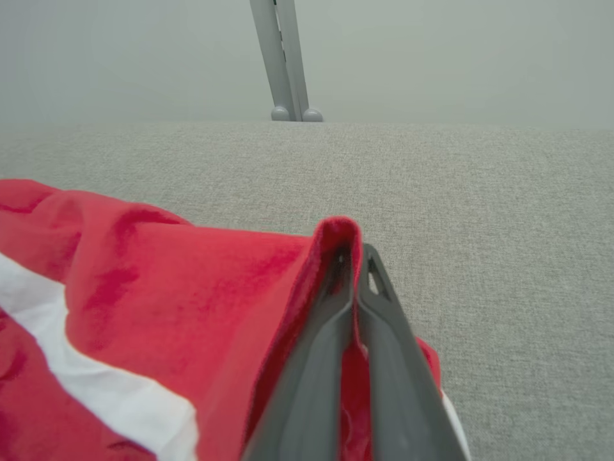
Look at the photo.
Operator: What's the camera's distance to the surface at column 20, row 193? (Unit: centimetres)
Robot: 19.4 cm
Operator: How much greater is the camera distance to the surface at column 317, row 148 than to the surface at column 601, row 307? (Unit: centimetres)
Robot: 14.6 cm
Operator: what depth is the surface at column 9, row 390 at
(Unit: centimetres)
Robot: 16.0 cm
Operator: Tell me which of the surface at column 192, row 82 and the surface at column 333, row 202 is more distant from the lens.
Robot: the surface at column 192, row 82
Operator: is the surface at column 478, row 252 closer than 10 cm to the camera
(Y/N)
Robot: N
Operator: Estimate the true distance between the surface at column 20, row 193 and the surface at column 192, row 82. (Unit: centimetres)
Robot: 54.9 cm
